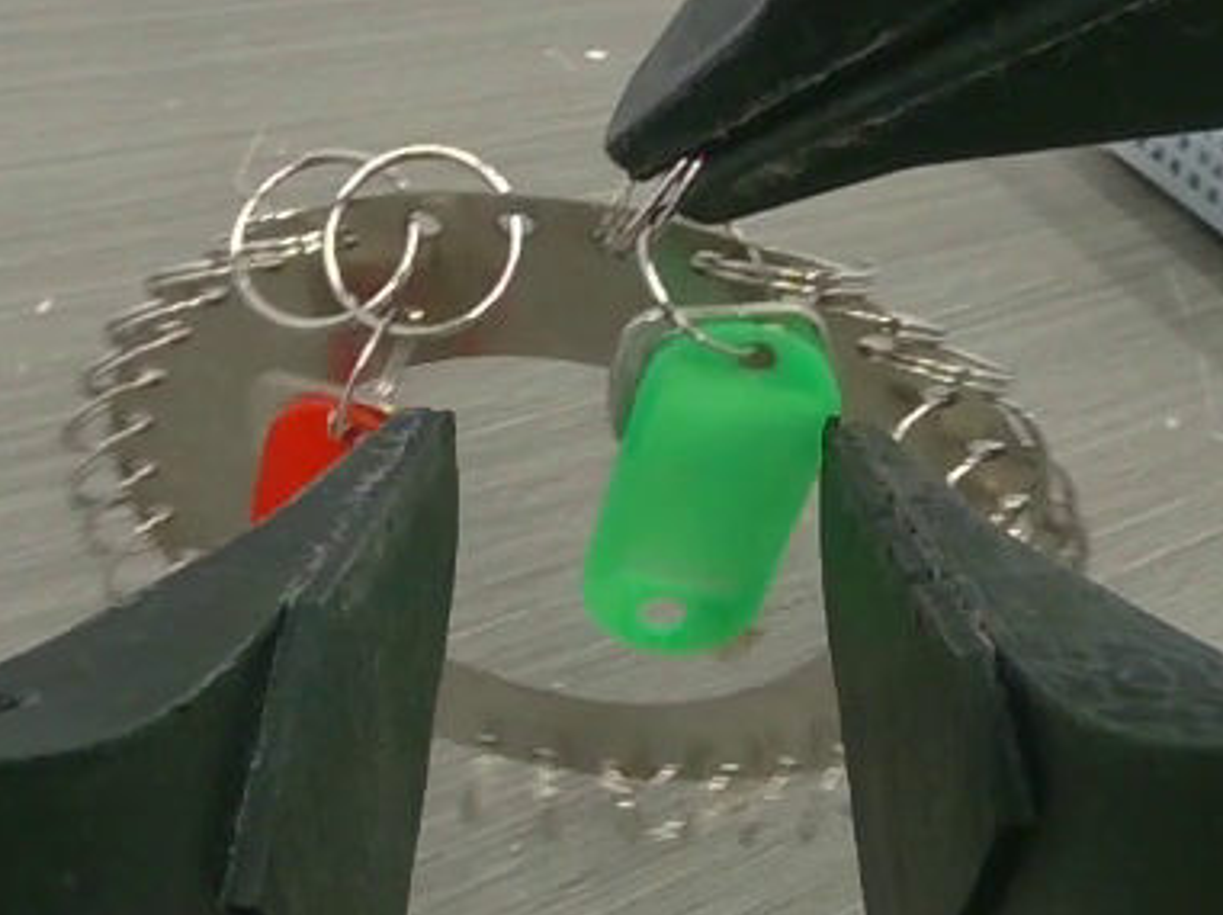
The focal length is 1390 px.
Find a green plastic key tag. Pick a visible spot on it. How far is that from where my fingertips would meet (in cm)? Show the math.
Where the fingertips would meet: pixel (637, 452), depth ≈ 14.9 cm
Green plastic key tag: pixel (733, 406), depth ≈ 14.9 cm
Ahead = object depth − fingertip depth = 14.9 − 14.9 = 0.0 cm
Right of the fingertips ≈ 1.0 cm
Down from the fingertips ≈ -0.5 cm
Straight-line distance = √(ahead² + right² + down²) = √(0.0² + 1.0² + (-0.5)²) = 1.1 cm
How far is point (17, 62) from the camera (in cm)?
52.6
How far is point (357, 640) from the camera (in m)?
0.098
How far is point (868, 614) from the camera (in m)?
0.115
